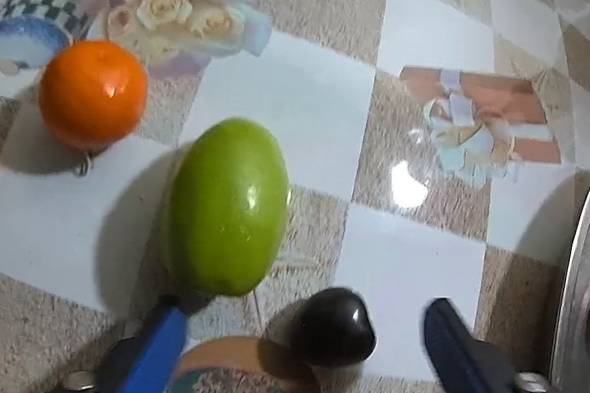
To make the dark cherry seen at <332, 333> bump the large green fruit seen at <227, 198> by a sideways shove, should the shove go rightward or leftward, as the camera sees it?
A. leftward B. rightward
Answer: A. leftward
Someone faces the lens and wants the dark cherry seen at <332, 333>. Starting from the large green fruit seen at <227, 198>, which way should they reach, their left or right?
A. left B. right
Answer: A. left
